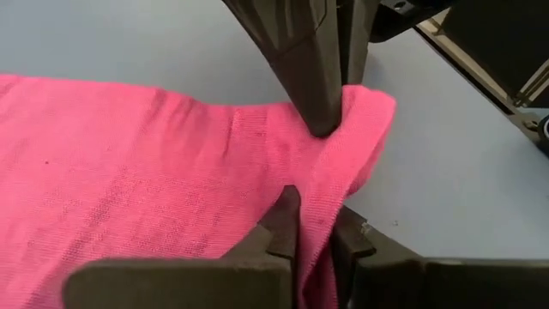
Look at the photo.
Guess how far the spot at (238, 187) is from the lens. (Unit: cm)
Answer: 11.4 centimeters
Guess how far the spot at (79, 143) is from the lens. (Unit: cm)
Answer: 11.5 centimeters
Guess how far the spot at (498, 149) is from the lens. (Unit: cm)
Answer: 14.5 centimeters
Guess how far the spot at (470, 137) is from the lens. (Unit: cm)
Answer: 14.9 centimeters
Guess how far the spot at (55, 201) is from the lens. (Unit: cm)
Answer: 9.9 centimeters
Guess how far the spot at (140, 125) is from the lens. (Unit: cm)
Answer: 12.3 centimeters
